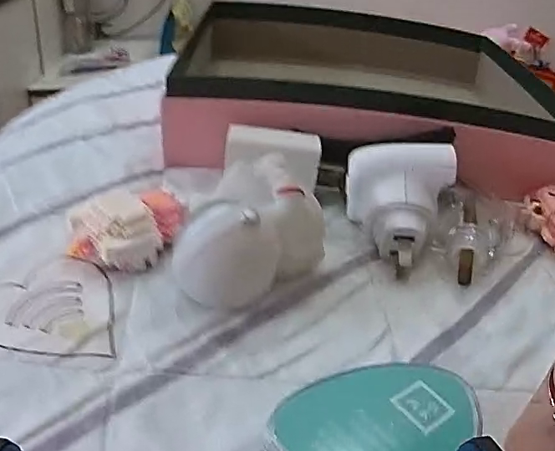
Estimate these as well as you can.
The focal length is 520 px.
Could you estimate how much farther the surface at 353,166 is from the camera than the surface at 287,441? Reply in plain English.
I'd say 134 mm.

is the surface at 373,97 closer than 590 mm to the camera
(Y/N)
Y

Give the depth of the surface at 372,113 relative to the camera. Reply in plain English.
Estimated at 288 mm.

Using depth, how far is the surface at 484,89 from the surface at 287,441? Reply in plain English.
Looks like 452 mm.

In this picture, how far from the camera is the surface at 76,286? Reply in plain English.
Its depth is about 212 mm.

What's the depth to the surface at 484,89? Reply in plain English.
Roughly 476 mm.

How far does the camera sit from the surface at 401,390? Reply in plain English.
Maybe 146 mm.

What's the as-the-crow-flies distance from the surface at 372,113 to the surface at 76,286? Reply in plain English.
The distance is about 185 mm.

